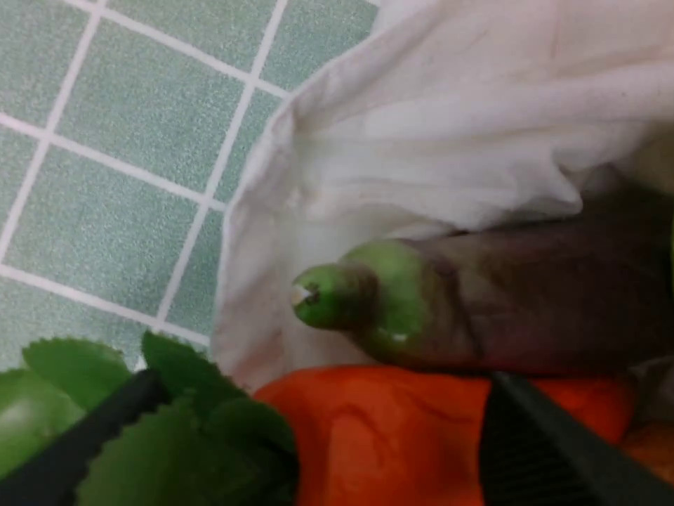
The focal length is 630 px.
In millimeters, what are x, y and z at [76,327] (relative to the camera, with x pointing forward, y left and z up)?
(183, 76, -22)

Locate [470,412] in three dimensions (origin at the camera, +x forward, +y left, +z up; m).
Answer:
(0.122, -0.025, -0.030)

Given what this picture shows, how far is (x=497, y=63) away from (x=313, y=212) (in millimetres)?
57

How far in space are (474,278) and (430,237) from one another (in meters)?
0.026

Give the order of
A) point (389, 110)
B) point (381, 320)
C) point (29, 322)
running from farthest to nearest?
point (29, 322) → point (389, 110) → point (381, 320)

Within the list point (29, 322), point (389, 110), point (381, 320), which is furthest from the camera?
point (29, 322)

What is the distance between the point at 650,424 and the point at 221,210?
143 mm

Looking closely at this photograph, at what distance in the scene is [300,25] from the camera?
0.201 m

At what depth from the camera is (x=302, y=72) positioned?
0.201 meters

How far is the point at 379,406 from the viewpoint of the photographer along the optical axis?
0.112 meters

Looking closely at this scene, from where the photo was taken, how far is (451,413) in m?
0.119

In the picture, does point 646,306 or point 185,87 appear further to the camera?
point 185,87

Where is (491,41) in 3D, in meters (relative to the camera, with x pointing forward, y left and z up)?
(0.148, -0.036, 0.049)

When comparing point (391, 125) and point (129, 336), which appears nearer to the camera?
point (391, 125)

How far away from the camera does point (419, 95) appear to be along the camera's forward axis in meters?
0.153

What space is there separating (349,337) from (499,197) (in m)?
0.059

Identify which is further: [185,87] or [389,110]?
[185,87]

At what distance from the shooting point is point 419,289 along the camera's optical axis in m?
0.132

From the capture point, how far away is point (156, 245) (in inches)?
7.43

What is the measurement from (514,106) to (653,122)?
0.033m

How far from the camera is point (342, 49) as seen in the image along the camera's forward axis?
20.3cm

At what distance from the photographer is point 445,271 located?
0.139 metres

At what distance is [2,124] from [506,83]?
0.138 meters
